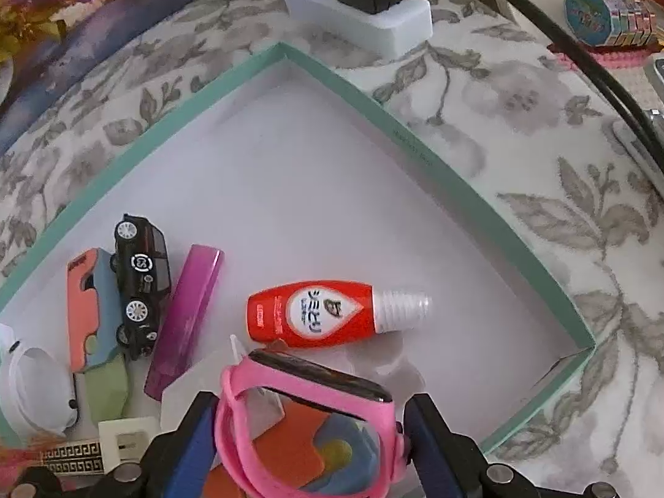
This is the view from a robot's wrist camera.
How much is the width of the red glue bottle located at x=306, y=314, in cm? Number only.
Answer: 2.5
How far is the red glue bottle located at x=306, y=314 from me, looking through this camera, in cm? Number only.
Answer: 14.7
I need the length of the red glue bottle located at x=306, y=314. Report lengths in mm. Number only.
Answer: 73
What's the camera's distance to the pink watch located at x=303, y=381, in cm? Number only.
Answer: 10.4
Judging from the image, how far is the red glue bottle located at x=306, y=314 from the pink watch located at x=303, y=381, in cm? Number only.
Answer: 4.6
